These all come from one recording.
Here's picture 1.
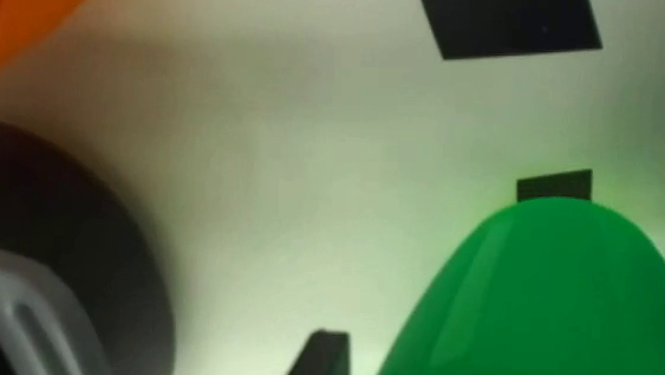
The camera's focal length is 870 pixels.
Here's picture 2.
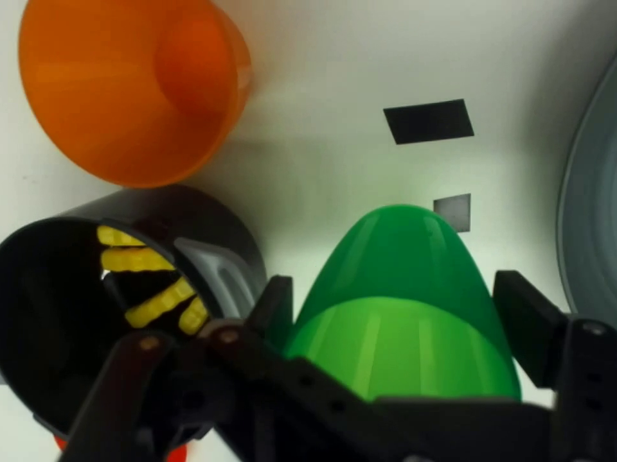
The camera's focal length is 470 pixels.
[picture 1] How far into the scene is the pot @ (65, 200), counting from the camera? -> ~206 mm
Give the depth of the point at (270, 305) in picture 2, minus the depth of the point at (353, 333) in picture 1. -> -104 mm
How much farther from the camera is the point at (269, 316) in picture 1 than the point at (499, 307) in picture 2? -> 78 mm
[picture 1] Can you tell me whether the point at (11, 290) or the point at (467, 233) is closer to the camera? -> The point at (11, 290)
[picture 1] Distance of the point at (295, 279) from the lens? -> ~236 mm
